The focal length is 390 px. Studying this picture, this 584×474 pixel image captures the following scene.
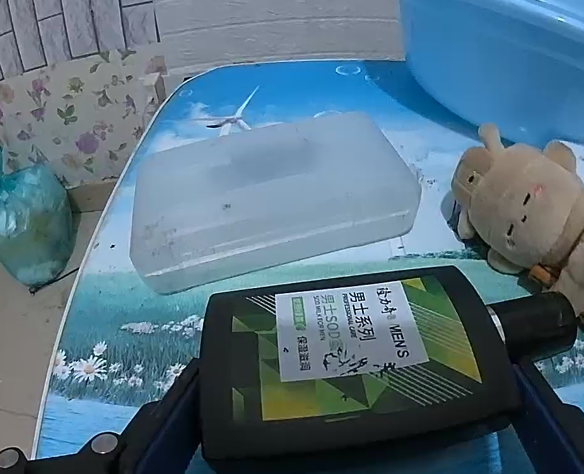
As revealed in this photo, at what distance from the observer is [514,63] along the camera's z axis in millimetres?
155

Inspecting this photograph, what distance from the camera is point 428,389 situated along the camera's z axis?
0.084m

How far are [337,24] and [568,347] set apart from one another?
0.718 m

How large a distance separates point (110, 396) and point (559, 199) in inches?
7.00

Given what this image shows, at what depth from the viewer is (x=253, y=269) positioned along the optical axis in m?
0.157

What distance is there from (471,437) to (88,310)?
6.02 inches

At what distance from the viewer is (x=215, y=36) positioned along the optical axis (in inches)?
26.95

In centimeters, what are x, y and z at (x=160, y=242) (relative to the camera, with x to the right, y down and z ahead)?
(-4.7, 0.1, 13.3)

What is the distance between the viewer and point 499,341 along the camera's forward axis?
0.296 feet

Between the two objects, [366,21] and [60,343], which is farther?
[366,21]

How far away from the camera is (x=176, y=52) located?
707 millimetres

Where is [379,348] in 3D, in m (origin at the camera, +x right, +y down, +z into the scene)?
(0.022, 0.029, 0.094)

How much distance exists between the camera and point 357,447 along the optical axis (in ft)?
0.258

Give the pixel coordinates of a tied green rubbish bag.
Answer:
(24, 227)

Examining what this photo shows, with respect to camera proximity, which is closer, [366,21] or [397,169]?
[397,169]

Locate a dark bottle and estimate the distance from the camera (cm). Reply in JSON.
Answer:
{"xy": [350, 365], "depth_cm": 9.2}

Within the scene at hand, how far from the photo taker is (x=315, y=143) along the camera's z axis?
0.163m

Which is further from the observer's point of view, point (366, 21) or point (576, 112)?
point (366, 21)

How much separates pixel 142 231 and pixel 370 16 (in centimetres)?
69.3
